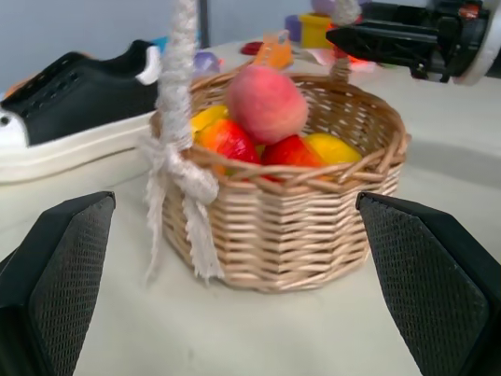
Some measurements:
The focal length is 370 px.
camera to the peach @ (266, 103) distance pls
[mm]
I'd say 277 millimeters.
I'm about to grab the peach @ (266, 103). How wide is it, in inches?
About 2.5 inches, judging by the image.
